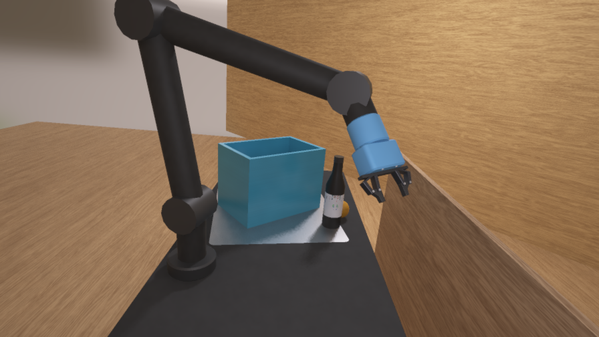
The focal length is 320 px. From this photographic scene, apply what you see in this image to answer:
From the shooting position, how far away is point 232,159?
0.99 metres

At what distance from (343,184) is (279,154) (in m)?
0.22

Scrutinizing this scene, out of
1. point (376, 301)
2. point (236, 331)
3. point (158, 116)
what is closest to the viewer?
point (236, 331)

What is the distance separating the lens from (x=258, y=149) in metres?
1.15

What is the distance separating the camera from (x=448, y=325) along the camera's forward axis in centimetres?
91.0

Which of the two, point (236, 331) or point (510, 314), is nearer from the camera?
point (236, 331)

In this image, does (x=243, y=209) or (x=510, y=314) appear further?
(x=243, y=209)

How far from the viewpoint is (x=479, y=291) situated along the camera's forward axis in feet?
2.55

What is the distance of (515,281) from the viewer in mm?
658

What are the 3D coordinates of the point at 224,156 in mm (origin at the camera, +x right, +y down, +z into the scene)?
(-238, -40, 1026)

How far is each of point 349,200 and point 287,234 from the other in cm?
37.8

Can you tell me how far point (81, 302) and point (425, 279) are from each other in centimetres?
177.4

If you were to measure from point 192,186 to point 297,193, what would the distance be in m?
0.44

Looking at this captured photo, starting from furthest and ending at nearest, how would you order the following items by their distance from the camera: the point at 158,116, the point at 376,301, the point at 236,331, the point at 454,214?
the point at 454,214, the point at 376,301, the point at 158,116, the point at 236,331

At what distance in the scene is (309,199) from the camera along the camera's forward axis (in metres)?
1.12

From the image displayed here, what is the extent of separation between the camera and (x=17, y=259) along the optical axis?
2.04 m

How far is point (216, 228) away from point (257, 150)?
0.32m

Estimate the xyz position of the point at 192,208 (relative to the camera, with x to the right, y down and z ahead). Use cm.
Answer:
(-22.5, 8.3, 67.3)

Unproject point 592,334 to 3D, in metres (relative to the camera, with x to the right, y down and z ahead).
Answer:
(0.444, 0.252, 0.487)

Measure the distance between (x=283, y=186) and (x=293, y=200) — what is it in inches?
3.03

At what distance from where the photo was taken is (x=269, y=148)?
1.18m

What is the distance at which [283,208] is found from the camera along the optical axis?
3.444 feet
